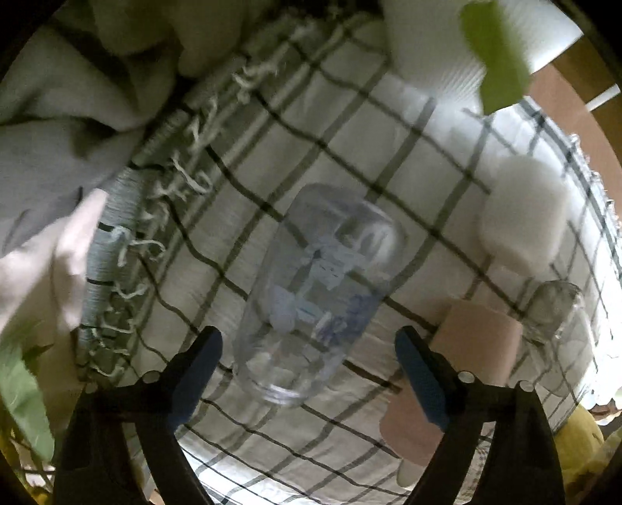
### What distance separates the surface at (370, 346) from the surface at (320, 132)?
Around 16.8 centimeters.

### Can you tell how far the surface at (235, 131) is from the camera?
It's about 16.9 centimeters away.

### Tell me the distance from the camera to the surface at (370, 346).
Around 16.9 centimeters.

